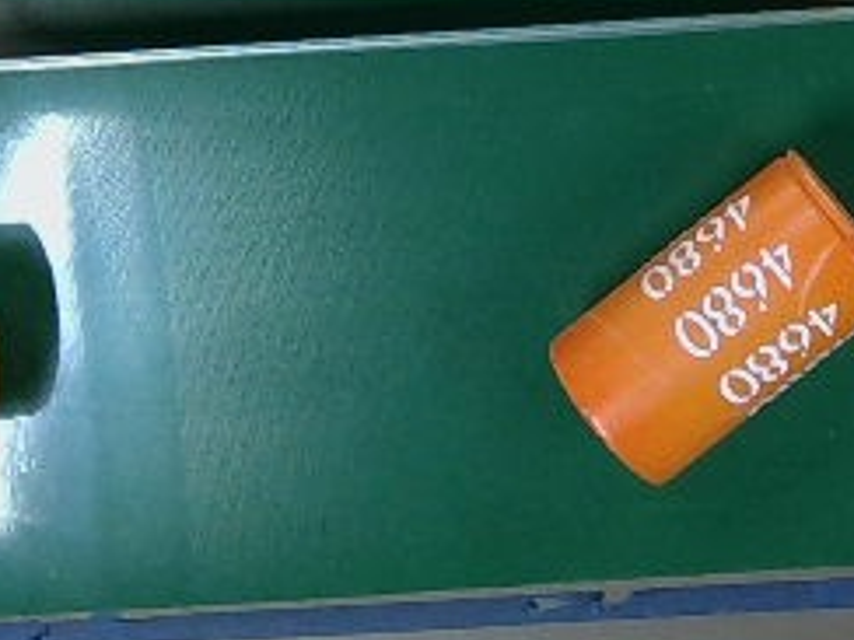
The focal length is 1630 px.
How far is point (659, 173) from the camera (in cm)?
42.4
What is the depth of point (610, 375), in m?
0.401
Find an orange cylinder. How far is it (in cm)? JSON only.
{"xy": [778, 278], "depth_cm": 39.9}
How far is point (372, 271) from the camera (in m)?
0.427
